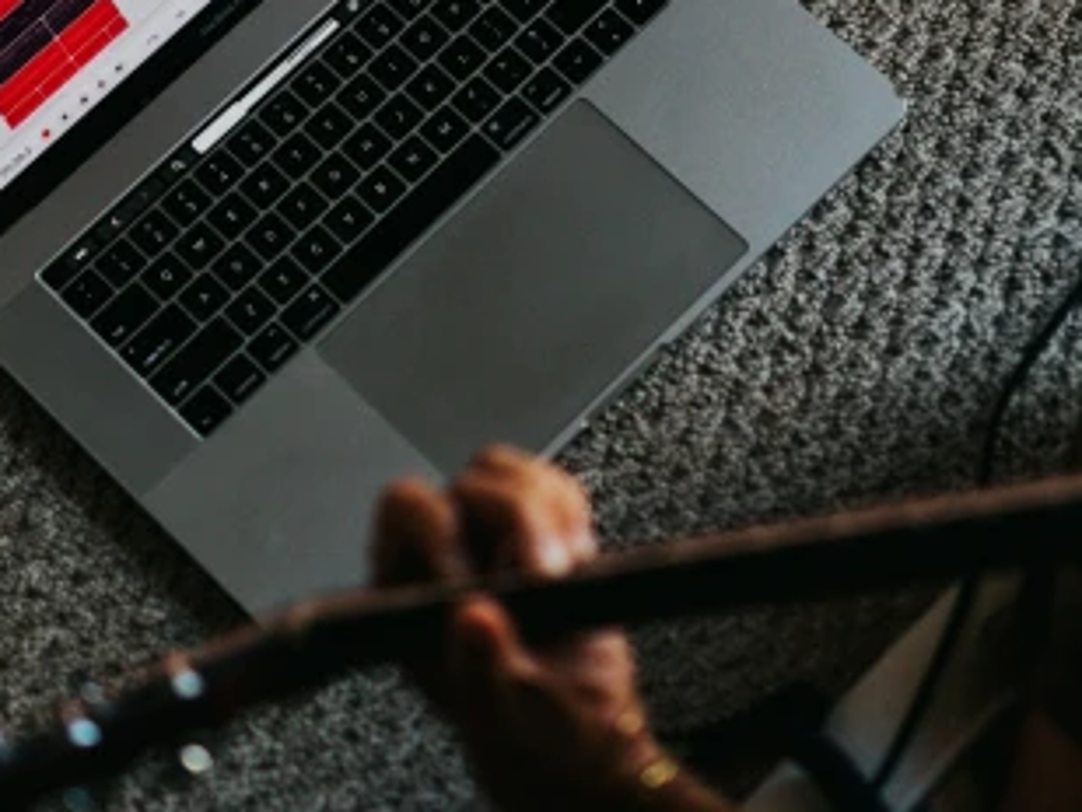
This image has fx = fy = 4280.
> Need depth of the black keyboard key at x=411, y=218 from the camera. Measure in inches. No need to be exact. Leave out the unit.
71
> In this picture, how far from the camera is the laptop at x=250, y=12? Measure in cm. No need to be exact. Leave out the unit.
184
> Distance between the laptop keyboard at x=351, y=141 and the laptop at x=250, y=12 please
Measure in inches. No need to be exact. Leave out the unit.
3
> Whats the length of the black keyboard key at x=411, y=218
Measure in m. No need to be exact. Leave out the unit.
0.09
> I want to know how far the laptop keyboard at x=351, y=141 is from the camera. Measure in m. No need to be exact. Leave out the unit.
1.82
